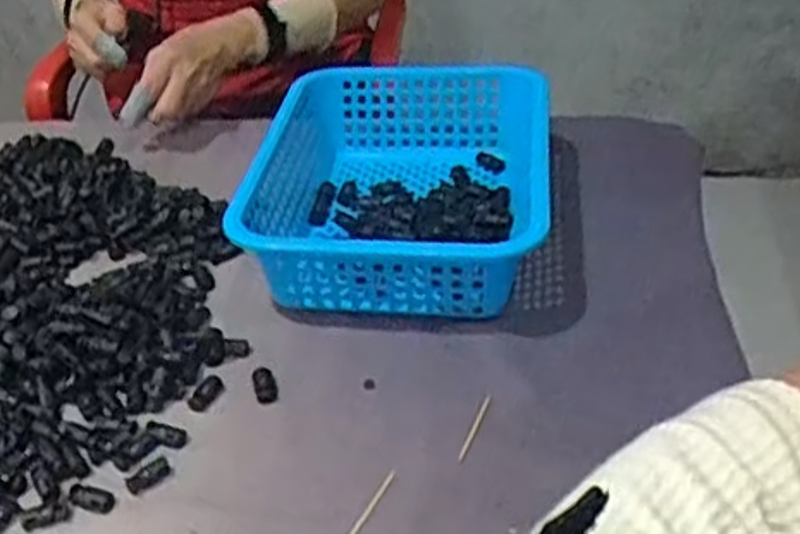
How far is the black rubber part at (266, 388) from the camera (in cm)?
65.2
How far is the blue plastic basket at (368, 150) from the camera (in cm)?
77.3
